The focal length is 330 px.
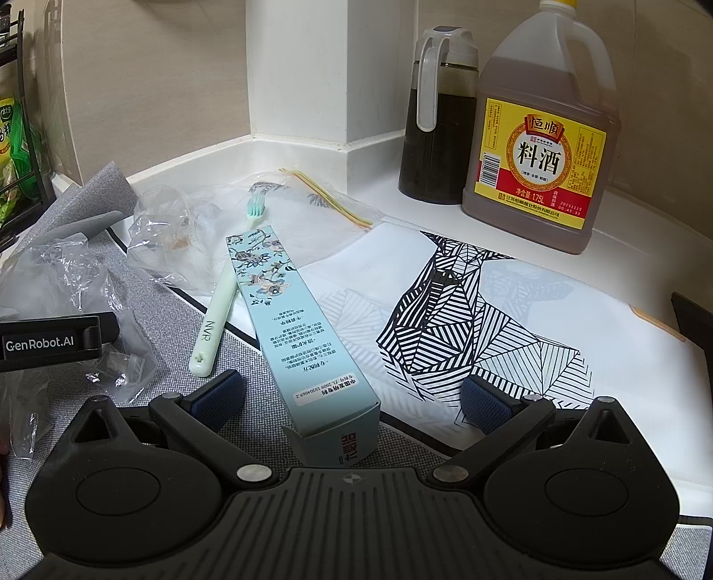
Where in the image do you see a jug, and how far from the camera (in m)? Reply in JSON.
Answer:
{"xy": [544, 143], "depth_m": 0.235}

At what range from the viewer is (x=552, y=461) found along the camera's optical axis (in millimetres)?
54

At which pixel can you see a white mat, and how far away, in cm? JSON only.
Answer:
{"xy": [468, 321], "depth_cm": 17.8}

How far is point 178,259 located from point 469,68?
1.036ft

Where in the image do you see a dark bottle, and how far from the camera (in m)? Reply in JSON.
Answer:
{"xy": [437, 121], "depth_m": 0.287}

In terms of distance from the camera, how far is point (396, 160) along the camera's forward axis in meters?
0.403

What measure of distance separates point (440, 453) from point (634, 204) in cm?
37.2

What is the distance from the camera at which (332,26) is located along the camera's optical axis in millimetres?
248

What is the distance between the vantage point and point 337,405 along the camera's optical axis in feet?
0.310

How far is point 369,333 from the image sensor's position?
17.9 cm

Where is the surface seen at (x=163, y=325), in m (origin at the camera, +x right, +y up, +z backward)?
(-0.116, -0.019, -0.181)

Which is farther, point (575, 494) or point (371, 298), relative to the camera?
point (371, 298)

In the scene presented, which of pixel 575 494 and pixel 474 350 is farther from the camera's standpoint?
pixel 474 350

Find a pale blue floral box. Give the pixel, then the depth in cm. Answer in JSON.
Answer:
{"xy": [294, 321], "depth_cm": 11.8}

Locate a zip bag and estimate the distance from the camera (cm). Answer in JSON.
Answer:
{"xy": [321, 210], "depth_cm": 28.8}

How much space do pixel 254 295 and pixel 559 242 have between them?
28.0 cm

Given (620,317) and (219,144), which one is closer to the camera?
(620,317)

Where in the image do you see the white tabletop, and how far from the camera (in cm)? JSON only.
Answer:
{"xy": [392, 201], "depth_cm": 35.2}

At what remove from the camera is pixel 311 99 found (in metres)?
0.309

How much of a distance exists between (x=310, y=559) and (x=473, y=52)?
38.0 centimetres

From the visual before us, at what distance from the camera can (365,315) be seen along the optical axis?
190mm

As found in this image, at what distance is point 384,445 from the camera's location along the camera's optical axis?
0.416ft

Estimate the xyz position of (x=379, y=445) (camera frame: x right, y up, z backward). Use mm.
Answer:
(10, -61, -127)
